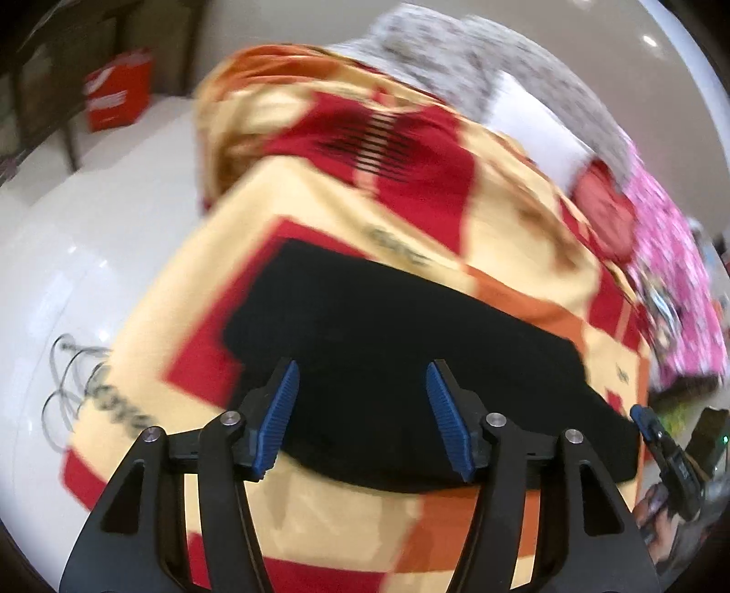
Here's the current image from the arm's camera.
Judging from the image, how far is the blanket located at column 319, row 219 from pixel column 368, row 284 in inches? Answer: 3.3
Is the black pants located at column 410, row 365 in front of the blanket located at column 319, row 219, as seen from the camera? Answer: yes
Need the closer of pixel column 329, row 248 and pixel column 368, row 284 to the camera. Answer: pixel column 368, row 284
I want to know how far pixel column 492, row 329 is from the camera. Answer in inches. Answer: 7.8
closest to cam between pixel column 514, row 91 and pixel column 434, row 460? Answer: pixel column 434, row 460
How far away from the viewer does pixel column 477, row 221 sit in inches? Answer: 11.9
